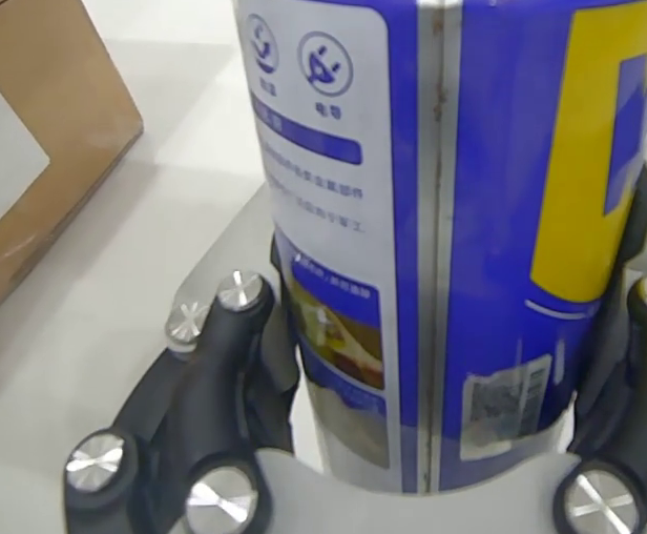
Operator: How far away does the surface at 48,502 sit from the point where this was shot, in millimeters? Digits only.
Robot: 210
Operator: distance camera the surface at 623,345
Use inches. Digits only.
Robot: 3.2
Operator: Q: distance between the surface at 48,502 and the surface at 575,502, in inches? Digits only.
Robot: 8.0
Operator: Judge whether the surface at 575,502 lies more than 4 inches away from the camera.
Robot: nope
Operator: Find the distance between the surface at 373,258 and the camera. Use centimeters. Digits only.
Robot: 7.4
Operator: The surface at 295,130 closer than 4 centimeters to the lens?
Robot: nope
